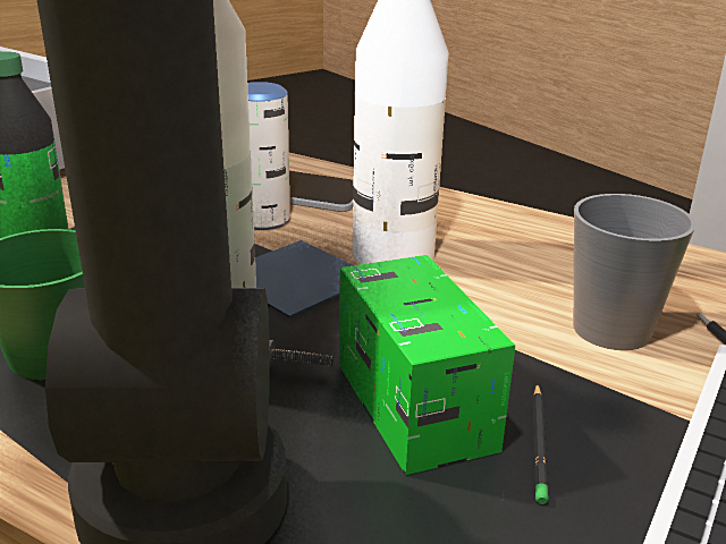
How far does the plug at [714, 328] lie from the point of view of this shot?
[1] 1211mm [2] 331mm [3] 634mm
3

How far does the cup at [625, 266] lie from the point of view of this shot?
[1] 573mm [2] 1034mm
1

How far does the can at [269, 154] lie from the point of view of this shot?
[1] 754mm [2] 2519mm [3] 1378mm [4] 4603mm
1

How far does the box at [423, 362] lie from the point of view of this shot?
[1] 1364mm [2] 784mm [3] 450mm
3

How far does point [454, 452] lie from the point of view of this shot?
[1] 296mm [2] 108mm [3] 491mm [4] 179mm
3

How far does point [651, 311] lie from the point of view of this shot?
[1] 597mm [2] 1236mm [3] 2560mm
1

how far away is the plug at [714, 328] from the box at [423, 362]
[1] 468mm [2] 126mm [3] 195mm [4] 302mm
4

